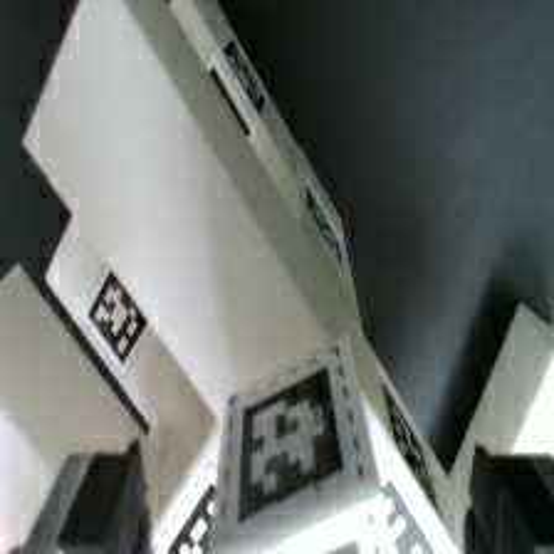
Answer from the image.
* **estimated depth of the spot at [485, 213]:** 19.0 centimeters
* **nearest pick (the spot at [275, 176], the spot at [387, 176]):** The spot at [275, 176]
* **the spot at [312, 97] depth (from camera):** 18.1 centimeters
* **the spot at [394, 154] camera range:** 18.6 centimeters
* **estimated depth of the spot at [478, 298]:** 19.9 centimeters
